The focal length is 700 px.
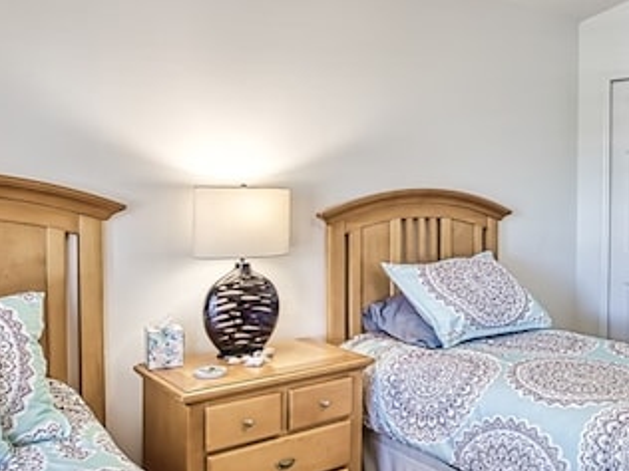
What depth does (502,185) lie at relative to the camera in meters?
3.73

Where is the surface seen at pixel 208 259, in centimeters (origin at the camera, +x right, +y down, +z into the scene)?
(-38, 9, 275)

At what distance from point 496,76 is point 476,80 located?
0.51 feet

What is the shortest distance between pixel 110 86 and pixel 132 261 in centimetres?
63

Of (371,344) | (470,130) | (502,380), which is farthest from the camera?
(470,130)

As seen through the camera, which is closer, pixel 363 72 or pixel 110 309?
pixel 110 309

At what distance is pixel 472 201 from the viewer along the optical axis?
11.7ft

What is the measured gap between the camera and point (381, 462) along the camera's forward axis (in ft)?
9.34

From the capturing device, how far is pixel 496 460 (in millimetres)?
2230

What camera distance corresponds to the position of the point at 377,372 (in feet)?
9.12

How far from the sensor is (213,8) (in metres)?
2.79

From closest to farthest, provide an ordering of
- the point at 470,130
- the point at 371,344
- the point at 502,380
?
the point at 502,380, the point at 371,344, the point at 470,130

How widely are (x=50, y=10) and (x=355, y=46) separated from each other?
1.25m

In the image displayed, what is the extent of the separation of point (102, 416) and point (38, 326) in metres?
0.55

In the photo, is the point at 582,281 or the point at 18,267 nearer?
the point at 18,267

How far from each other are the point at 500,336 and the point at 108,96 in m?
1.82

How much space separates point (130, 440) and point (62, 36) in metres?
1.44

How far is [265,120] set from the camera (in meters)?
2.94

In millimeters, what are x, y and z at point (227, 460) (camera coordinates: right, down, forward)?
(-268, 732, 2424)

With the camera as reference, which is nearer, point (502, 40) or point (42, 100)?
point (42, 100)

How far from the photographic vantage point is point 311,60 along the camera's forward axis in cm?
304

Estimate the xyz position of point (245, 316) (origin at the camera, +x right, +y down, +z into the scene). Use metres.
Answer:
(-0.24, 0.30, 2.71)

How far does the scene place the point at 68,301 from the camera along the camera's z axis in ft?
8.44
